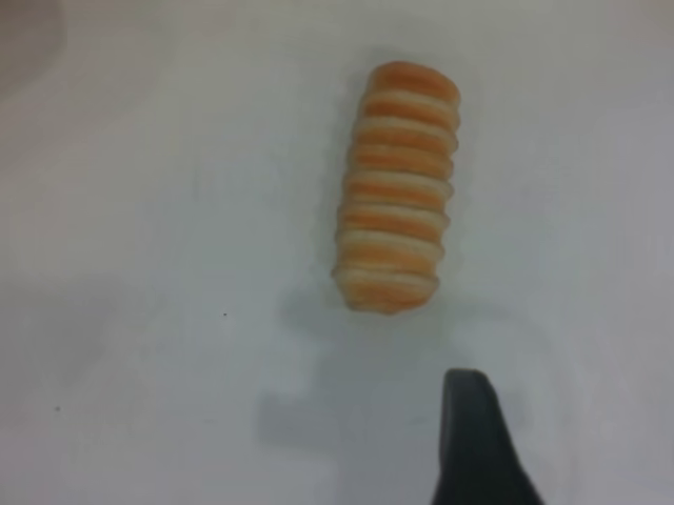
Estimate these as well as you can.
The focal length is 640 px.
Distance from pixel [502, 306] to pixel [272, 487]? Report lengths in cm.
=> ~17.4 cm
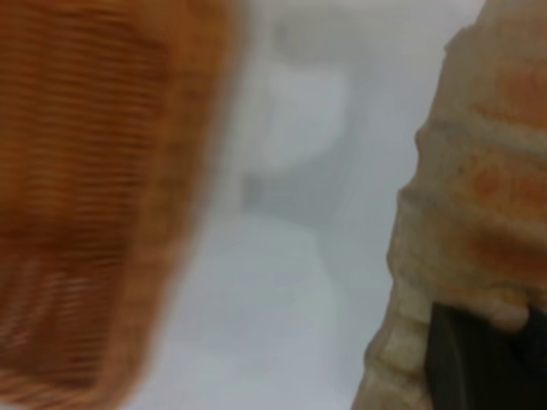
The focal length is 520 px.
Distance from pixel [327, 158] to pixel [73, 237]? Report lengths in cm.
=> ~14.2 cm
